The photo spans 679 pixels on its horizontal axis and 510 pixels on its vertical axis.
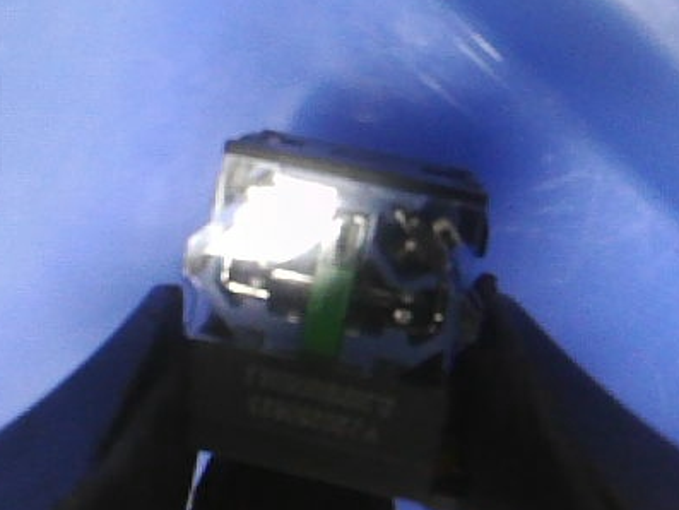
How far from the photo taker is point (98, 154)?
156 mm

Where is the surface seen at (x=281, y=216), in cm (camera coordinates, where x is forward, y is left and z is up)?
(10.6, 0.7, 0.5)

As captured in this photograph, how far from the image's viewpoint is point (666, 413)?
5.93 inches

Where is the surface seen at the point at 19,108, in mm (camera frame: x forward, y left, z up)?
(156, 60, 27)

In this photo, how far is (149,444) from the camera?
0.092 m

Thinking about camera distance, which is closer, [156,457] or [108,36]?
[156,457]

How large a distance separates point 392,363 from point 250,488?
1.04 inches

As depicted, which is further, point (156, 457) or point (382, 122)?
point (382, 122)

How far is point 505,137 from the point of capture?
0.476ft

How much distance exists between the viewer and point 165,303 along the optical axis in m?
0.114

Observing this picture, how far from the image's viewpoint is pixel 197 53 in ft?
0.491

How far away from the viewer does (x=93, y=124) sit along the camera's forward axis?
0.507 feet

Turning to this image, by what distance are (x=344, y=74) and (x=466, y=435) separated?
0.217 ft

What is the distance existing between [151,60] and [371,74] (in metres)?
0.041

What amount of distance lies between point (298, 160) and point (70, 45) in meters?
0.070

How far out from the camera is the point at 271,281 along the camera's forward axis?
10.7 cm

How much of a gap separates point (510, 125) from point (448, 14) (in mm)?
22

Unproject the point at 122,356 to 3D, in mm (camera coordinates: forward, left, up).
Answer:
(100, 25, -12)

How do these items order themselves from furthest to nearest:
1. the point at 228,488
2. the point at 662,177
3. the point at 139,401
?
the point at 662,177, the point at 228,488, the point at 139,401

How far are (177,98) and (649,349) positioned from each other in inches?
3.73

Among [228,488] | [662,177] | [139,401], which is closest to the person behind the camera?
[139,401]

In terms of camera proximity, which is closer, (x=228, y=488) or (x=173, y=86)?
(x=228, y=488)

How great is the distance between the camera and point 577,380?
98mm
